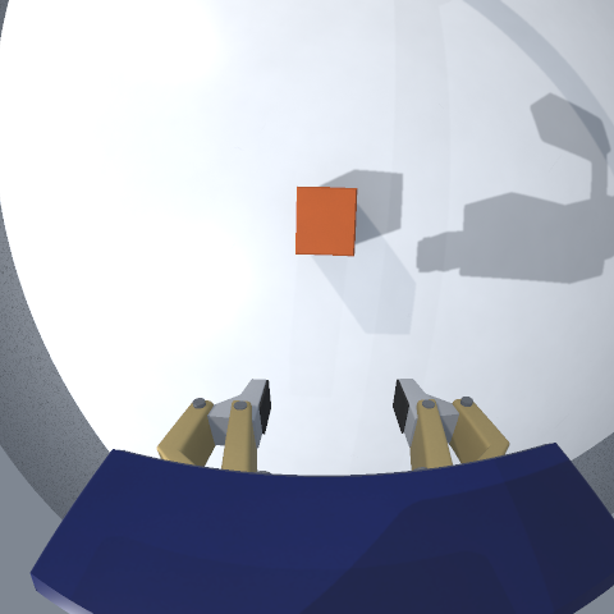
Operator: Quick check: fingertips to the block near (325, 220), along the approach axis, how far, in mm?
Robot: about 78 mm
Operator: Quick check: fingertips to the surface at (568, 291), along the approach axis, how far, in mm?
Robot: about 126 mm
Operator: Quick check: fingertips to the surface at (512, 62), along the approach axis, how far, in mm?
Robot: about 131 mm
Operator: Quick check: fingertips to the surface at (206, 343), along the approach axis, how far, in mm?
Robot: about 136 mm
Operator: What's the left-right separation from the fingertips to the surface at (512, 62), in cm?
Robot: 17.6 cm to the right
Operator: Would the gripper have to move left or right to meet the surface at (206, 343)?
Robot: left
